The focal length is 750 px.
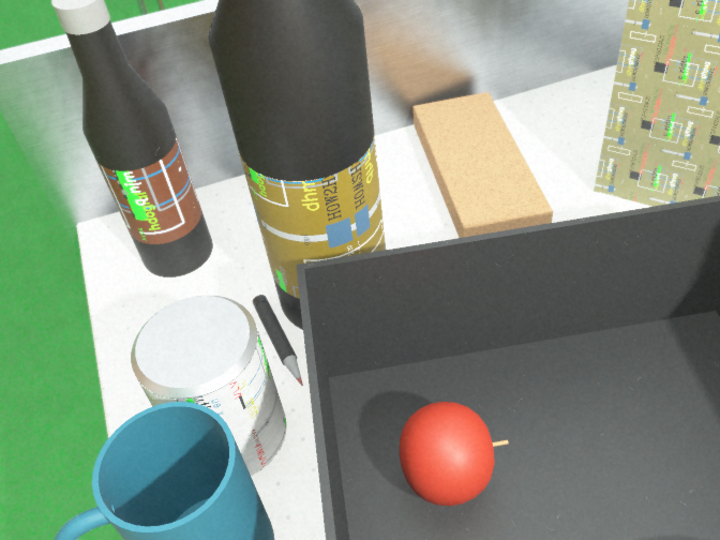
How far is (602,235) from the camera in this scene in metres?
0.467

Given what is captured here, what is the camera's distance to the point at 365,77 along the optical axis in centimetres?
43.8

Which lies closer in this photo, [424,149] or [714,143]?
[714,143]

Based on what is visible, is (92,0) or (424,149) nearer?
(92,0)

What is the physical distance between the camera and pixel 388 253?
455 mm

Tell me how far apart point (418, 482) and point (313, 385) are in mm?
95

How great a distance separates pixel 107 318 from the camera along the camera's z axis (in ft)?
1.970

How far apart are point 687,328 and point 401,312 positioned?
8.50 inches

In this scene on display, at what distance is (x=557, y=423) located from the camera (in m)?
0.497

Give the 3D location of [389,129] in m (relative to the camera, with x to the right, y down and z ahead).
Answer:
(0.029, -0.137, 0.725)

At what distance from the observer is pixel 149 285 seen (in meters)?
0.620

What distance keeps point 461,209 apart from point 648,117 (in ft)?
0.528

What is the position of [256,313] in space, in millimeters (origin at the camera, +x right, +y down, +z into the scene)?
(-81, 34, 590)

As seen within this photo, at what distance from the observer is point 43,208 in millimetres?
2119

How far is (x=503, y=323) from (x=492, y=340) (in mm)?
19

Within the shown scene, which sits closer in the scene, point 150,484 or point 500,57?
point 150,484

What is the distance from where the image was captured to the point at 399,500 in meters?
0.472
